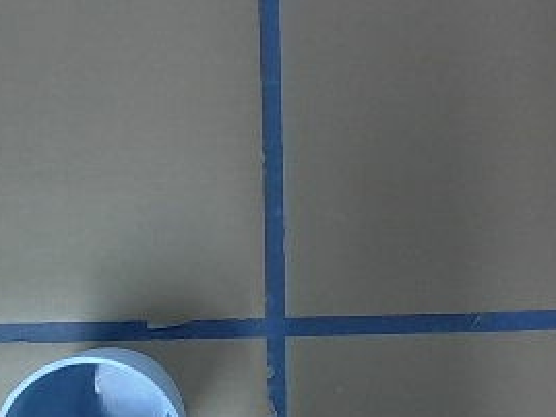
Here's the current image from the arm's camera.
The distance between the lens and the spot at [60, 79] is 47.7 cm.
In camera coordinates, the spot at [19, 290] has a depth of 47.6 cm.
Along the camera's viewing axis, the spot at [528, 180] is 48.6 cm out.
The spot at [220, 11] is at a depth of 48.1 cm.
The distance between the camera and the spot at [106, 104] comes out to 47.8 cm.
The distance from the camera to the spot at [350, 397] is 48.2 cm.
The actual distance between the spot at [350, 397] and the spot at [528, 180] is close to 13.9 cm.
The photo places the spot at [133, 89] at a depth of 47.9 cm.
